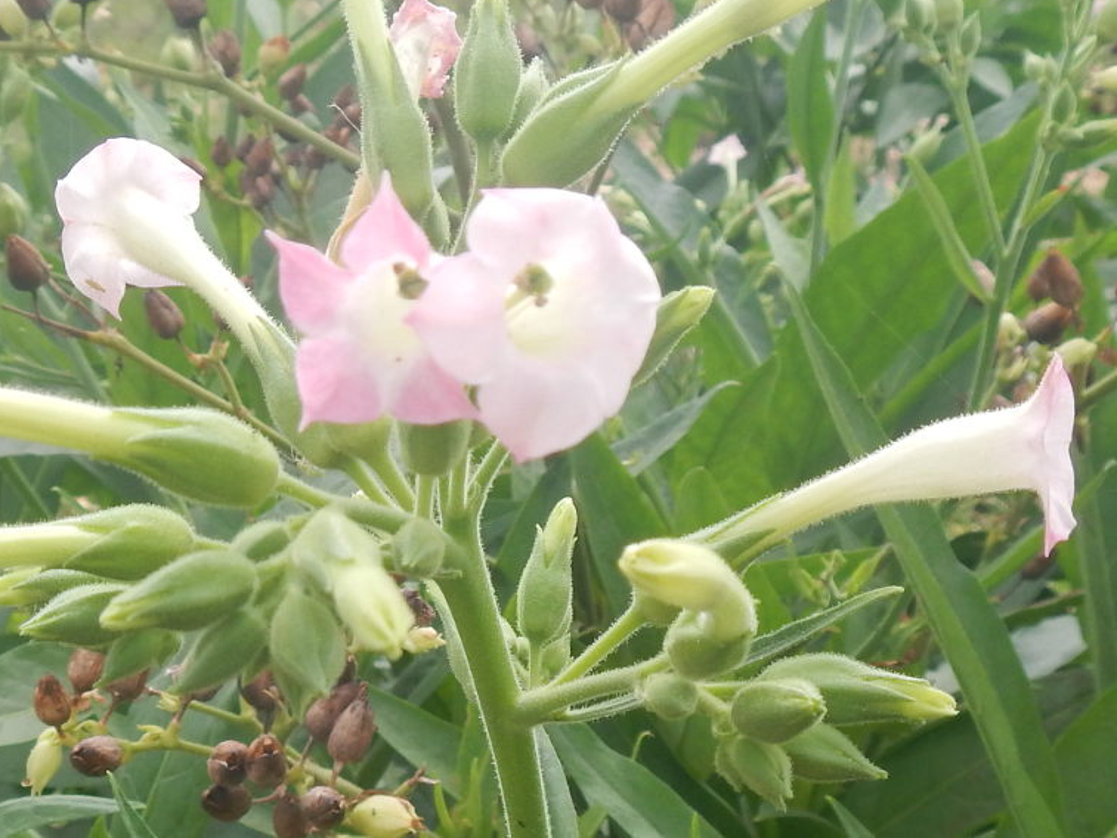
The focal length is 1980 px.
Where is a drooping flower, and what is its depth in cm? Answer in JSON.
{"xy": [947, 467], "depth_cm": 18.9}
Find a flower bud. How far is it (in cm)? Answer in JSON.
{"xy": [863, 689], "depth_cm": 18.7}
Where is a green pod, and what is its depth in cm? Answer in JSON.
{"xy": [183, 593], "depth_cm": 17.5}
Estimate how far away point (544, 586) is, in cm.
19.9
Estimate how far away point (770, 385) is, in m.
0.293
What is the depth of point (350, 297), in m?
0.160
